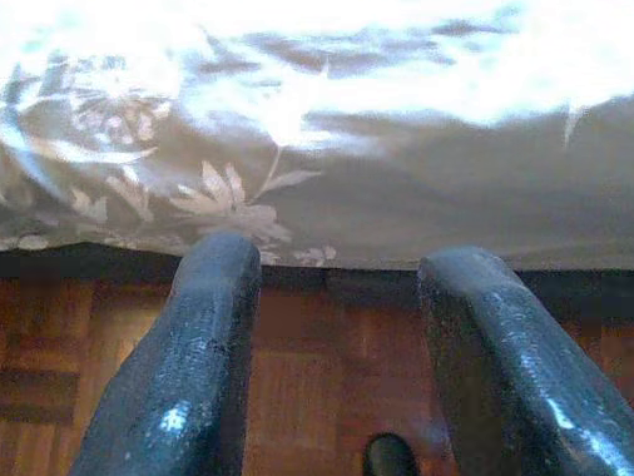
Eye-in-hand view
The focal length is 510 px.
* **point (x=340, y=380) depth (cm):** 72.4
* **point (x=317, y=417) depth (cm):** 71.6
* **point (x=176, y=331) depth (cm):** 6.6
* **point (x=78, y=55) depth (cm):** 37.1
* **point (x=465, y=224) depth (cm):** 38.3
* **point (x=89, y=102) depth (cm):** 36.6
